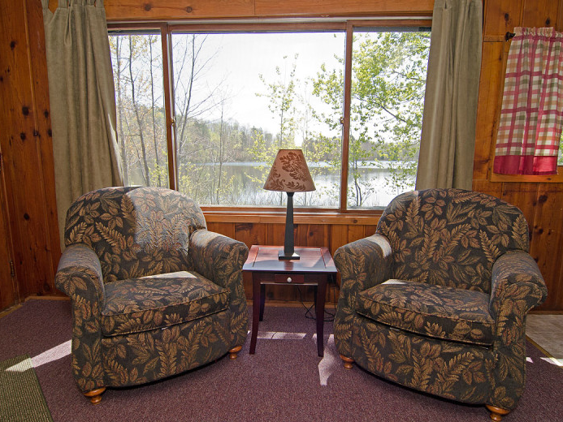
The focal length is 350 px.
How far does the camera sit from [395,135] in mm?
2682

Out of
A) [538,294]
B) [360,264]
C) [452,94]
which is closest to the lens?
[538,294]

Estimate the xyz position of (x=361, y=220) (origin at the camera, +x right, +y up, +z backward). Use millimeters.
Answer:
(620, -72, -2676)

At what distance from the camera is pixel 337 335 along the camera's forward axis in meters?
1.95

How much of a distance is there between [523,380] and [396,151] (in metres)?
1.69

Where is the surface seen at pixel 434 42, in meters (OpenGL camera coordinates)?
(1.05, 1.16, -2.38)

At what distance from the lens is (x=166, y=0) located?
253 centimetres

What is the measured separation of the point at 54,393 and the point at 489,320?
213 cm

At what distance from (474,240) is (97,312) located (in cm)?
203

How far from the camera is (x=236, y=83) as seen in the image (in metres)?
2.73

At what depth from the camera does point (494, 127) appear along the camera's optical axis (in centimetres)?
256

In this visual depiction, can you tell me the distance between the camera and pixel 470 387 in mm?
1578

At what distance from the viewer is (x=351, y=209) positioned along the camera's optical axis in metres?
2.78

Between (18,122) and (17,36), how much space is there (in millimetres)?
631

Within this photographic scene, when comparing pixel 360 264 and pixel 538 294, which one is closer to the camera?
pixel 538 294

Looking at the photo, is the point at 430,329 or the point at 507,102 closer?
the point at 430,329

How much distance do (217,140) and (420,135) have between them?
1565 millimetres

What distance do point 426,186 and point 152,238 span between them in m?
1.90

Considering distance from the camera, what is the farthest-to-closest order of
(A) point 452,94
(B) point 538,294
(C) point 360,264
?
(A) point 452,94, (C) point 360,264, (B) point 538,294

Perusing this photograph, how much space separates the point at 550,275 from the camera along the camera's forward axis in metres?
2.70

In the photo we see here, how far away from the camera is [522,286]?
1.53 metres

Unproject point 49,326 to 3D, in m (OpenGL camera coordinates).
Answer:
(-1.60, -0.80, -2.41)
